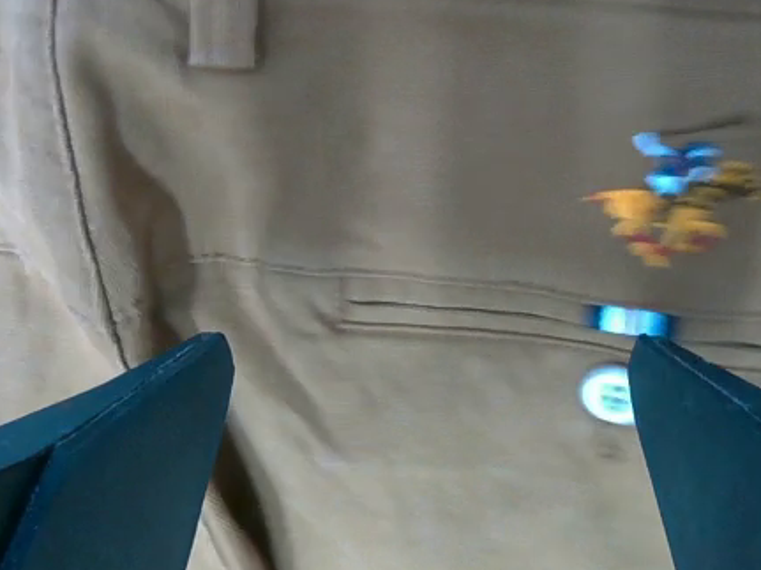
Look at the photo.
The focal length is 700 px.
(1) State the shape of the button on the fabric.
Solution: The button is round.
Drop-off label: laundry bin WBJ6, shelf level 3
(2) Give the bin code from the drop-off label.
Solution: WBJ6
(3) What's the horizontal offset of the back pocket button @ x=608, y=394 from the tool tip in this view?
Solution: right 0.044 metres
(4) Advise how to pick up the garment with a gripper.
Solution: Pinch a loose fold of the cloth gently and lift slowly, without pulling on the button or the decoration.
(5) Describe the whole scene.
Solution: A close view shows a tan garment with seams, a narrow pocket-like slit and a pale button beneath it. A blue and yellow-orange decoration sits on the fabric to the right, next to a small bright blue tab lower down. Two dark blue-green gripper fingers reach in from the lower left and lower right.
